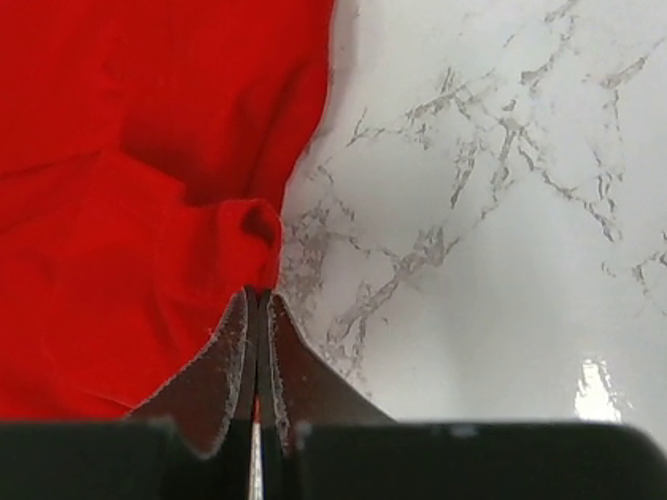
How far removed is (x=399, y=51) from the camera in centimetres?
24.8

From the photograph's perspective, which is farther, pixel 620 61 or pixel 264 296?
pixel 620 61

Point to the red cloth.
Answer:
(80, 221)

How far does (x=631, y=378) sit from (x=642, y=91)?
0.097 meters

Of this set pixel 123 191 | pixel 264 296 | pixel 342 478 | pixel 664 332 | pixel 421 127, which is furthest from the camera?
pixel 123 191

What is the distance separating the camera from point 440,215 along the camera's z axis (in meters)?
0.234

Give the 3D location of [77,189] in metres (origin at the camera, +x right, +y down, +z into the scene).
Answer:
(-0.123, -0.029, 0.286)

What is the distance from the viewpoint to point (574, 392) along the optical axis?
21.4 centimetres

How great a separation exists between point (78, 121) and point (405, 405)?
0.200 metres

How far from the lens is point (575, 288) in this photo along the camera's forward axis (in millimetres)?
218

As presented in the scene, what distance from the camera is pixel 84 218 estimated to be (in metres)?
0.278

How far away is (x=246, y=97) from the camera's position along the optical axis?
24.7 cm

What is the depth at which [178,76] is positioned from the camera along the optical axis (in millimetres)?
262

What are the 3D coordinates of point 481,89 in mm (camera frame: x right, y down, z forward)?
(55, -60, 237)

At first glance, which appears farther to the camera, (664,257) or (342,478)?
(664,257)

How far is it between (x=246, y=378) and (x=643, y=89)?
19.0 cm

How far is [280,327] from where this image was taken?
0.118m

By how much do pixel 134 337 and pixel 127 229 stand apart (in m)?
0.048
